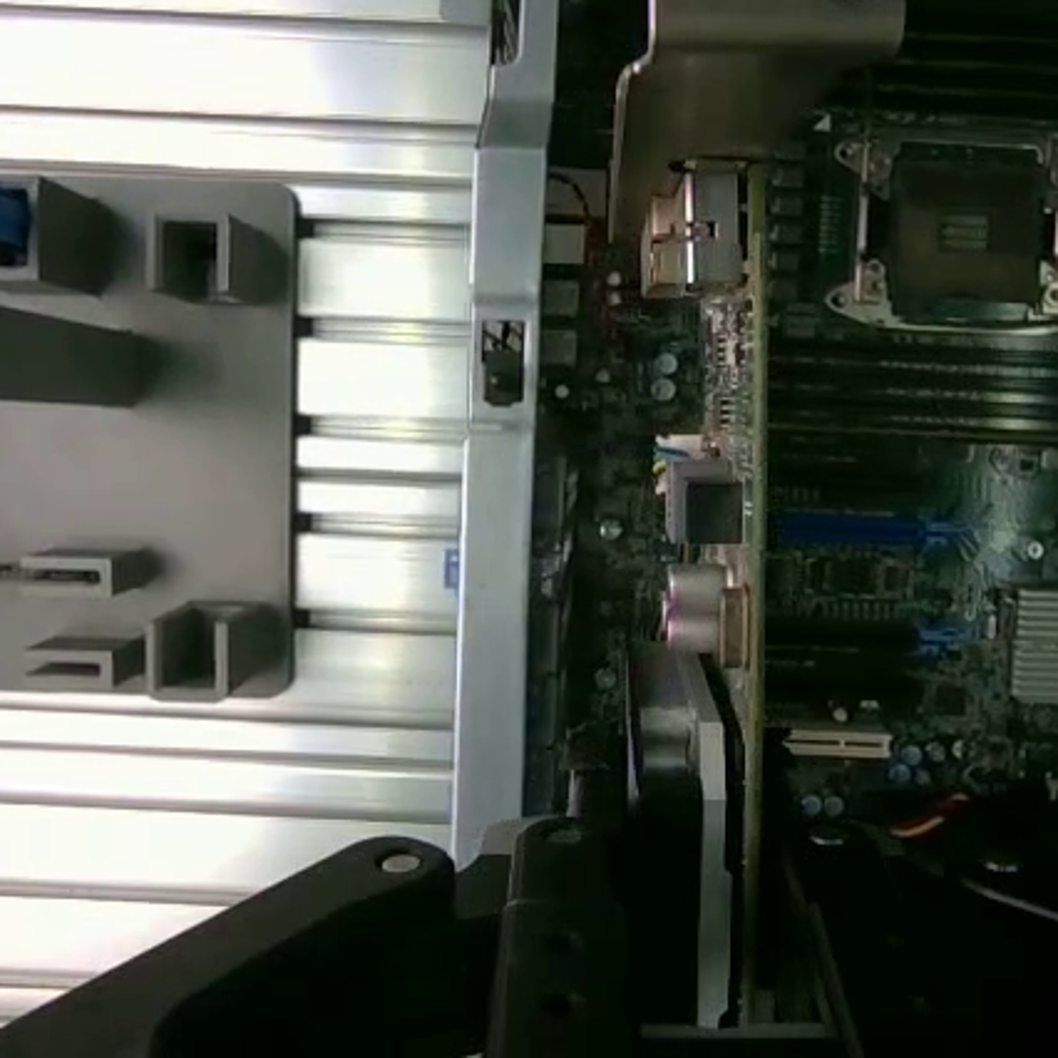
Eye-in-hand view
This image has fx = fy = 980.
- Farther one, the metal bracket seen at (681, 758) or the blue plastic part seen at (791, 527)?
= blue plastic part
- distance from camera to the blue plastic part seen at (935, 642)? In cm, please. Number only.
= 37.7
